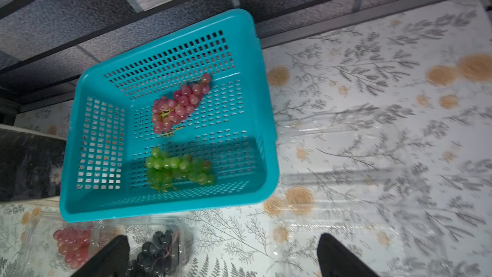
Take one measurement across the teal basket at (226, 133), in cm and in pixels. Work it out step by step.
Actual span ≈ 25.9 cm
Edge pixels: (154, 41), (172, 211)
Span in pixels = √((172 − 154)² + (211 − 41)²) = 171 px
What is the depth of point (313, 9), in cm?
35.8
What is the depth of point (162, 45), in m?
0.33
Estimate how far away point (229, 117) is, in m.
0.36
